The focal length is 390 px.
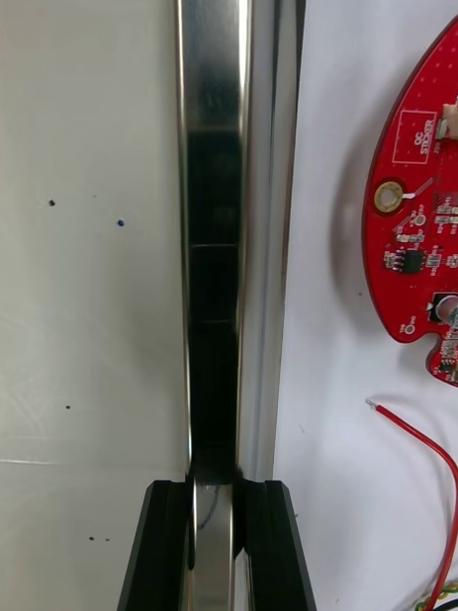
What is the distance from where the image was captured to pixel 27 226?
103 millimetres

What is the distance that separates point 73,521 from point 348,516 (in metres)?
0.099

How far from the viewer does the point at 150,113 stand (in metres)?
0.092

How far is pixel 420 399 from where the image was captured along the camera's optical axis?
0.117 m

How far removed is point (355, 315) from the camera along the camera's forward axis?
0.356 ft

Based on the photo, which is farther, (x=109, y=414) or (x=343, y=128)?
(x=109, y=414)

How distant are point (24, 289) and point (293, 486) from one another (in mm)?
106

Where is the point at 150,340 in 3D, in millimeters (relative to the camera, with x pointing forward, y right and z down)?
(114, -23, 10)

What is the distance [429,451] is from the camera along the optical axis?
124mm

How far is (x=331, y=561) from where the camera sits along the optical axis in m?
0.143

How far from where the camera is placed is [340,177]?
0.096 m

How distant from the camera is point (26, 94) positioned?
0.300 feet

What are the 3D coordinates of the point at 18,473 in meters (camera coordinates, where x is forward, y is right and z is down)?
(0.135, -0.074, 0.059)

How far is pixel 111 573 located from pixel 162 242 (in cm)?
13.4

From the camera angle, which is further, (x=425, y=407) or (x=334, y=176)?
(x=425, y=407)

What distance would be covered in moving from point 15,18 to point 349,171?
0.279 ft

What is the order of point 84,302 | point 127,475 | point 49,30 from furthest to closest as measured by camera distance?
point 127,475, point 84,302, point 49,30
